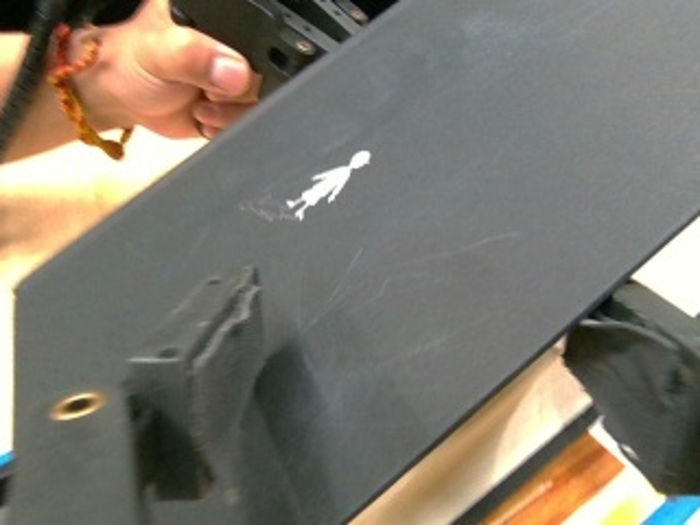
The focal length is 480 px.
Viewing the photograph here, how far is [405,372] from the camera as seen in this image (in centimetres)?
8.3

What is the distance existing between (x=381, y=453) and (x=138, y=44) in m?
0.223

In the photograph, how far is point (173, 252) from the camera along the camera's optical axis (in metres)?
0.125

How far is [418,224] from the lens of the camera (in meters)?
0.097

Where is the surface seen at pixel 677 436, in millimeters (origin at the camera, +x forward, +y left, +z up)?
(64, -46, -24)

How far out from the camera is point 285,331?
0.317 feet

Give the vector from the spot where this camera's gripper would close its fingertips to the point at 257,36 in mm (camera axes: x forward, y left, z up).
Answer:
(84, 53, 99)

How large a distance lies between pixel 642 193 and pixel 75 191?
1.332 ft

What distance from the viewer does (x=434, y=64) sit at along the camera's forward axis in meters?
0.129

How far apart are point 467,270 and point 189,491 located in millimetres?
58

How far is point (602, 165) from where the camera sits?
88 millimetres

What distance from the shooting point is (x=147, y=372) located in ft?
0.208

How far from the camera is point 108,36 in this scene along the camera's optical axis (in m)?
0.251

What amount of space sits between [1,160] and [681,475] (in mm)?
371

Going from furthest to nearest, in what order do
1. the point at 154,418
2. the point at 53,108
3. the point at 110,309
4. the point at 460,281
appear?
1. the point at 53,108
2. the point at 110,309
3. the point at 460,281
4. the point at 154,418

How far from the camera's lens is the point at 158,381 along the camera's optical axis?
63 mm

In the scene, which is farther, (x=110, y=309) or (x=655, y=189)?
(x=110, y=309)

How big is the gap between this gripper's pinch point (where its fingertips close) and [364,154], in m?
0.035

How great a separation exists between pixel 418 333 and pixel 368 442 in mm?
21

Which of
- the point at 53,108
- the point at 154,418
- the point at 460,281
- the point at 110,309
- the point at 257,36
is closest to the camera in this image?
the point at 154,418

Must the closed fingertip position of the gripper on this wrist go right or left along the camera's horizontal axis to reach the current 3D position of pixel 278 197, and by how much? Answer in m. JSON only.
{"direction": "left", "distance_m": 0.032}

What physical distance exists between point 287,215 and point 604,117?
7.2 cm

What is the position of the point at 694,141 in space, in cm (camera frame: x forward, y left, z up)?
(8.4, -6.4, 2.2)

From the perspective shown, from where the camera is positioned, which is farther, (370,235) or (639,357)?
(370,235)

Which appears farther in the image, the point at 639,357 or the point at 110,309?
the point at 110,309

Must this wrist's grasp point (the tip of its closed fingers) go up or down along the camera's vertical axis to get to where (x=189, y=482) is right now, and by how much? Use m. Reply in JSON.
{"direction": "down", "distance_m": 0.024}

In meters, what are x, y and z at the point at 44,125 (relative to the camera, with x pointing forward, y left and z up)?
(0.294, 0.183, 0.082)
